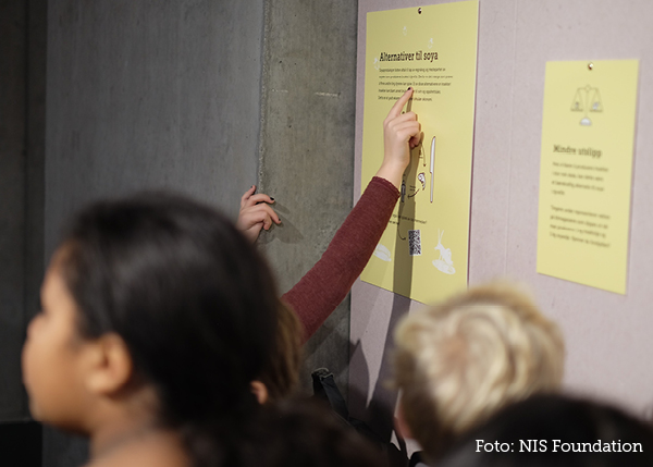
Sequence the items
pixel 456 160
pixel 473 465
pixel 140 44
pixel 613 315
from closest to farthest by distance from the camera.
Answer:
pixel 473 465
pixel 613 315
pixel 456 160
pixel 140 44

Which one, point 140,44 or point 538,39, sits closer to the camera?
point 538,39

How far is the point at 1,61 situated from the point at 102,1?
181 cm

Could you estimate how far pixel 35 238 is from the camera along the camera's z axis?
499 cm

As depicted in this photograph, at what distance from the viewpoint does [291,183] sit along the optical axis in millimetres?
2350

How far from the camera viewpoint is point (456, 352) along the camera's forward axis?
1.01m

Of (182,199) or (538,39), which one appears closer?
(182,199)

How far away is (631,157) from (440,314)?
1.97ft

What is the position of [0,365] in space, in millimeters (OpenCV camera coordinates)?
(-2273, 918, 4895)

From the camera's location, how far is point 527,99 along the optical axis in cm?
166

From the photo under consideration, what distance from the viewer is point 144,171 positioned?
3100 mm

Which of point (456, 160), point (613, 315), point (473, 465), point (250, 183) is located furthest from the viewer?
point (250, 183)

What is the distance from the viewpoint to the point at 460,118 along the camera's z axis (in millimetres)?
1864

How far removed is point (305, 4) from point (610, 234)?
130cm

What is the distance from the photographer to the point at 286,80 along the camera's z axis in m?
2.28

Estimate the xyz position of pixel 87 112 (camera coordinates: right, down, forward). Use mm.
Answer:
(-1246, -630, 3662)

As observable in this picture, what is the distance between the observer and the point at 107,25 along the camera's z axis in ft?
11.1

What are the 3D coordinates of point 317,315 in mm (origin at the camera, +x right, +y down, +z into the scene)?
(-24, 216, 1857)

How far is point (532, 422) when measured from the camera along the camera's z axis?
71cm

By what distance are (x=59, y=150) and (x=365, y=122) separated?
2421 mm

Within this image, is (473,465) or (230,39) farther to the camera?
(230,39)

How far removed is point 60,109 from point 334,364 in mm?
2458

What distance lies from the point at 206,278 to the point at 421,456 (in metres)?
0.96
